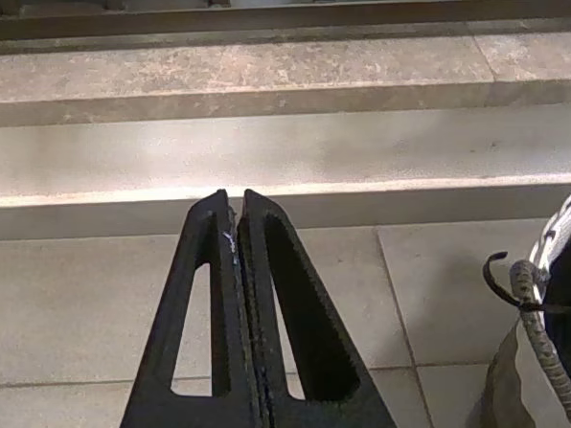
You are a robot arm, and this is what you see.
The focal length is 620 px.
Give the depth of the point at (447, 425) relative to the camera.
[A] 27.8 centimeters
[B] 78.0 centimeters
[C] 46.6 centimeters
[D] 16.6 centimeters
[B]

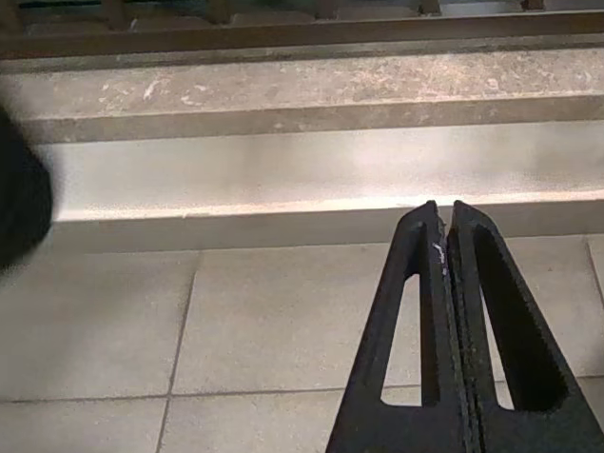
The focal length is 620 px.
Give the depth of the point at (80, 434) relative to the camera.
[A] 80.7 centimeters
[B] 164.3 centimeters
[A]

